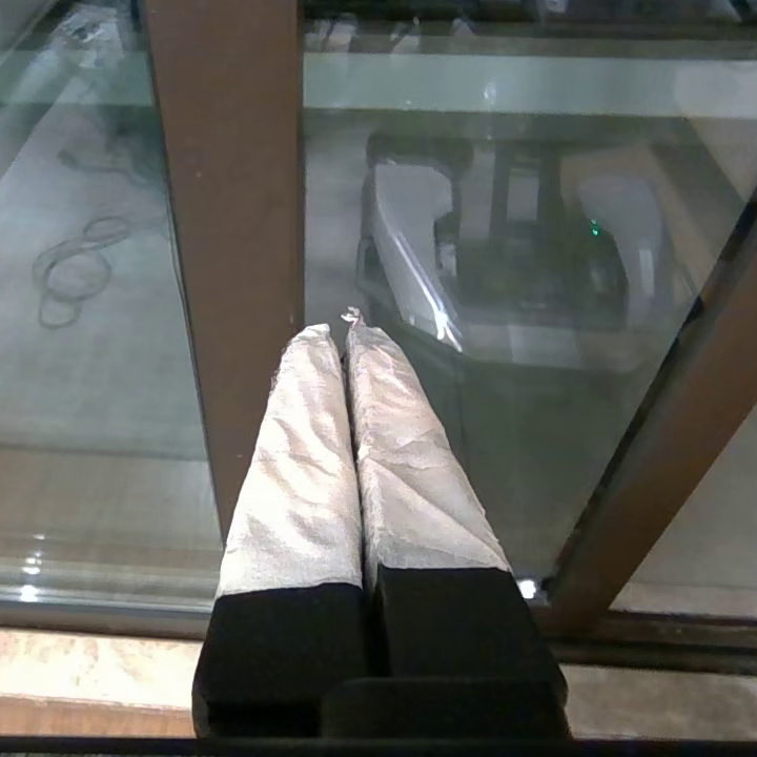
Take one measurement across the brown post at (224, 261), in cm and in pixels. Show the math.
Actual size: about 8.8 cm
Edge pixels: (179, 268), (303, 250)
Size in pixels = sqrt((303 - 179)^2 + (268 - 250)^2) = 125 px
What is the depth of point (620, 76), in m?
0.450
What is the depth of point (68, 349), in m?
0.622
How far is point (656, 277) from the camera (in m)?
0.570
